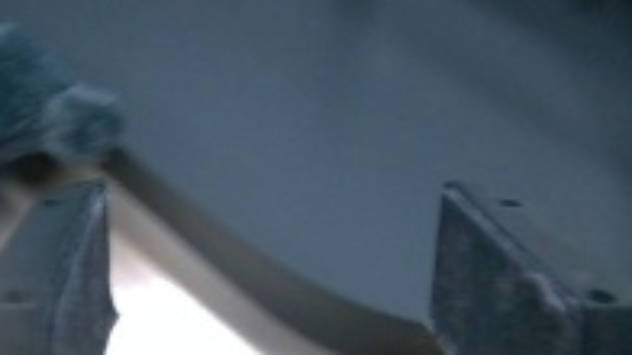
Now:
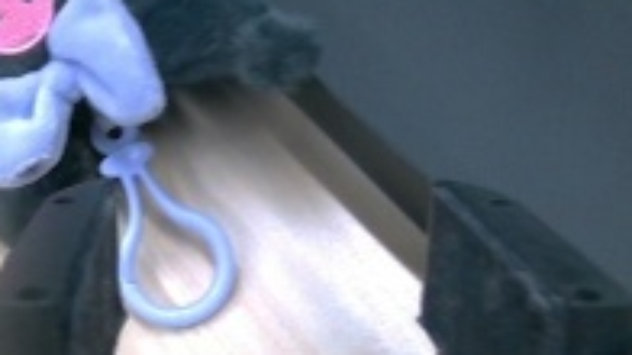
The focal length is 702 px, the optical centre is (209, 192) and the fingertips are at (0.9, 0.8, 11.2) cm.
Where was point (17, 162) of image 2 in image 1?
out of view
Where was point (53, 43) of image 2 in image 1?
out of view
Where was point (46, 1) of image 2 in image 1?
out of view
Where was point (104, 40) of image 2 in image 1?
out of view
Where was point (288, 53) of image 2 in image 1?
[91, 122]
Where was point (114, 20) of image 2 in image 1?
out of view
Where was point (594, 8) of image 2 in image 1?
[370, 90]
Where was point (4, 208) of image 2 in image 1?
out of view
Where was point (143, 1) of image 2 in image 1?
out of view
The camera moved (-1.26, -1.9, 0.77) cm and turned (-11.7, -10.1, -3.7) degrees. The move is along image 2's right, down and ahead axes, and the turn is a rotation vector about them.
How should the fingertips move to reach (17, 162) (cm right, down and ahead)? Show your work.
In image 1: out of view, so can't triangulate
Depth by eye ≈ 14.3 cm
Right of the camera = (x − centre x) × depth ÷ focal length = (17 − 209) × 14.3 ÷ 702 = -3.9 cm
Down from the camera = (y − centre y) × depth ÷ focal length = (162 − 192) × 14.3 ÷ 702 = -0.6 cm
From the fingertips = (right, down, depth) − fingertips = (-3.9, -0.6, 14.3) − (0.9, 0.8, 11.2) = (-4.8, -1.4, 3.1) cm
Is that point where the fingertips would close? no
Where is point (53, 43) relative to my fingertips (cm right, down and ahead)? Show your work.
In image 1: out of view, so can't triangulate
Depth by eye ≈ 14.9 cm
Right of the camera = (x − centre x) × depth ÷ focal length = (53 − 209) × 14.9 ÷ 702 = -3.3 cm
Down from the camera = (y − centre y) × depth ÷ focal length = (43 − 192) × 14.9 ÷ 702 = -3.2 cm
From the fingertips = (right, down, depth) − fingertips = (-3.3, -3.2, 14.9) − (0.9, 0.8, 11.2) = (-4.2, -4.0, 3.7) cm
Is that point where the fingertips would close? no
